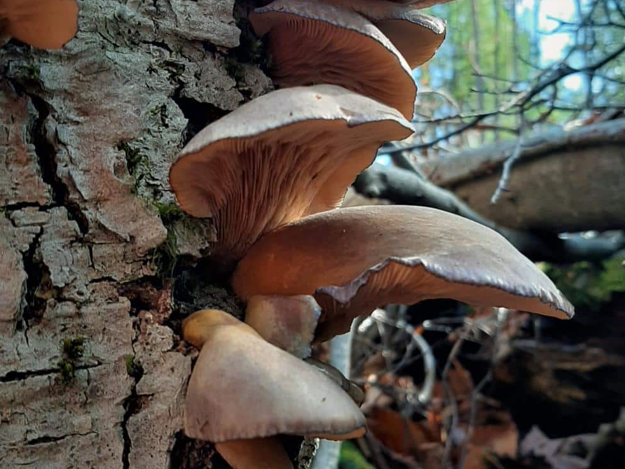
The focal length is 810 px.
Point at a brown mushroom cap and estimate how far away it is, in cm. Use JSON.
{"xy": [393, 265], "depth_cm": 21.6}
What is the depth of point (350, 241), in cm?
23.4
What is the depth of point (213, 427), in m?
0.191
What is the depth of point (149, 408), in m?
0.218
